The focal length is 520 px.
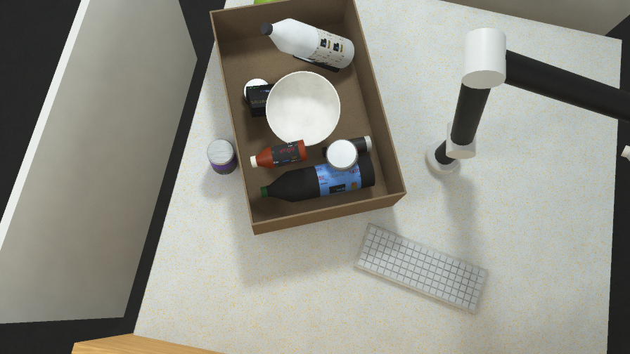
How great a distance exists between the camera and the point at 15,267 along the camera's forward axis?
1.203m

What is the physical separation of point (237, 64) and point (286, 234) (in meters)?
0.533

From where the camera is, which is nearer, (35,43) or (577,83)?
(577,83)

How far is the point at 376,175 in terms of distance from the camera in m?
1.491

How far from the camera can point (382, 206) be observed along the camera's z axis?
1.433 metres

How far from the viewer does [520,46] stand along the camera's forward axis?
1.633 meters

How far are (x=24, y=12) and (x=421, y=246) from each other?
2.185m

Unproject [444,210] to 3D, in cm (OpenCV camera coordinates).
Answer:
(37.1, 9.6, 148.2)

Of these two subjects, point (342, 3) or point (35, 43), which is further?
point (35, 43)

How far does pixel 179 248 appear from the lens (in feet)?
4.606

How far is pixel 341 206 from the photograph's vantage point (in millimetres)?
1290

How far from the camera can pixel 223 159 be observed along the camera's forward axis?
136.1 centimetres

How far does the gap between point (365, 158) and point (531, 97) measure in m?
0.589

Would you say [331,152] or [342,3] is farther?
[342,3]

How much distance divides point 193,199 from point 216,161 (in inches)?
6.04

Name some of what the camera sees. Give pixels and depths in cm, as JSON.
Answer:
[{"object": "can", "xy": [222, 156], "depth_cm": 136.3}, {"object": "bottle", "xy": [280, 155], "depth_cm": 130.9}, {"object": "bowl", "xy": [303, 108], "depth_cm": 141.8}]

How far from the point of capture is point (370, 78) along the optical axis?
55.65 inches

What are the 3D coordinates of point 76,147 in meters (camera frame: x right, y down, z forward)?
(-0.641, -0.078, 1.386)
